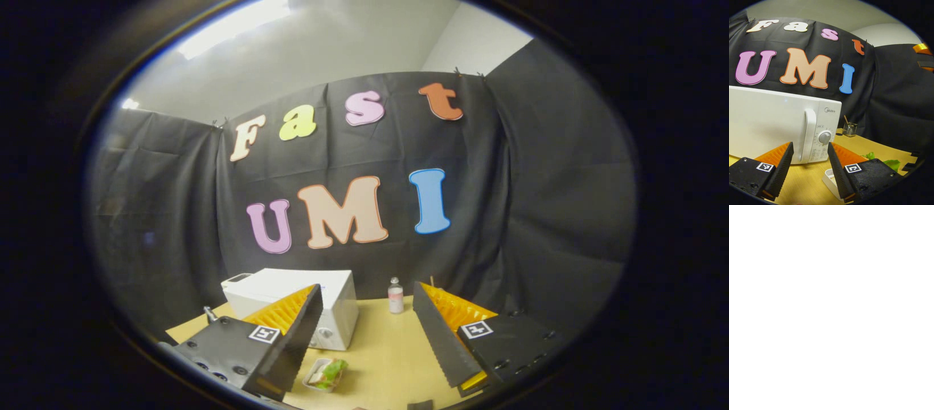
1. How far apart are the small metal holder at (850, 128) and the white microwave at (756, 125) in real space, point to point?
55.7 centimeters
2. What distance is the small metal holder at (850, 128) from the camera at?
59.7 centimeters
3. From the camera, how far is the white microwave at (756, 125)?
14.6 centimeters
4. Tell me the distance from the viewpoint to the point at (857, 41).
85.2 centimeters
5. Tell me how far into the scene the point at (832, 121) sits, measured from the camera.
25.2 centimeters
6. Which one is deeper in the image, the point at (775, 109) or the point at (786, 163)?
the point at (775, 109)
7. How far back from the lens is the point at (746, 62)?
37.3 centimeters
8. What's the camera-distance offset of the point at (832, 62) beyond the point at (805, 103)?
47.9 centimeters
